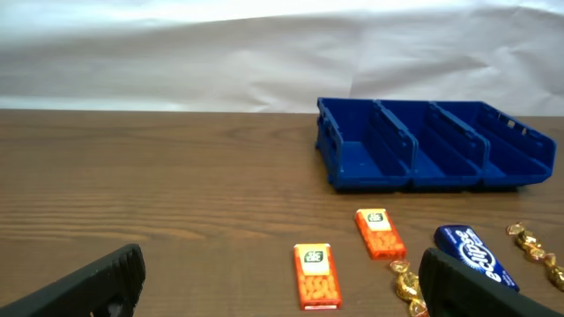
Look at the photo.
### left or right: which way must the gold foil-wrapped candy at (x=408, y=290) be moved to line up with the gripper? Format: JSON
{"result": "left"}

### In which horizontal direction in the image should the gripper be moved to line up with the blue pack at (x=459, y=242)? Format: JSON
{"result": "right"}

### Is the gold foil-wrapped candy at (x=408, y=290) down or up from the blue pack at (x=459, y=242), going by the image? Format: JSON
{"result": "down"}

